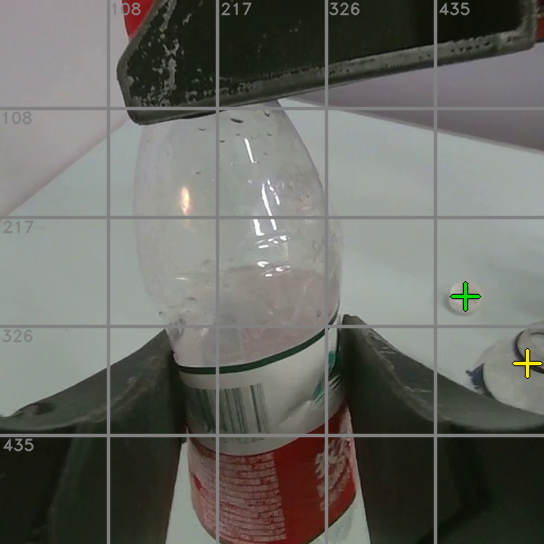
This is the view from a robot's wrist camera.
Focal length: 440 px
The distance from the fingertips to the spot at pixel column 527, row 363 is 19.6 cm.
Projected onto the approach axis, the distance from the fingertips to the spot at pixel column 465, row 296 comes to 19.2 cm.
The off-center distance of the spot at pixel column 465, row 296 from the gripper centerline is 20.1 cm to the right.
